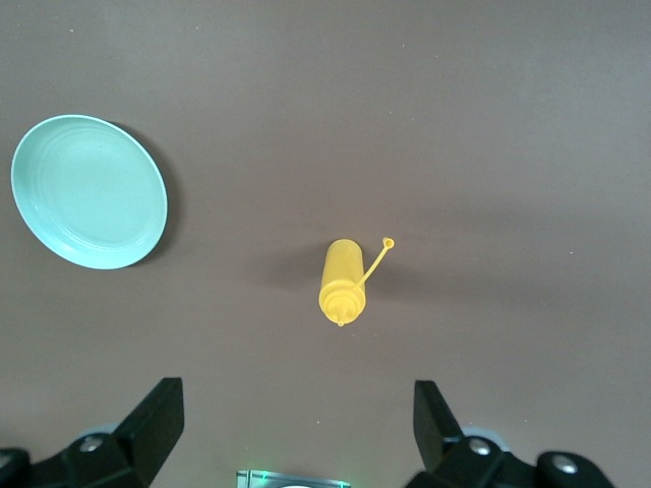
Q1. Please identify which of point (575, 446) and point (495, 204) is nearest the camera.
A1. point (495, 204)

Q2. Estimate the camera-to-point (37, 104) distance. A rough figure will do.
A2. 49 cm

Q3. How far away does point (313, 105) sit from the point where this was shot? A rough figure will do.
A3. 47 cm

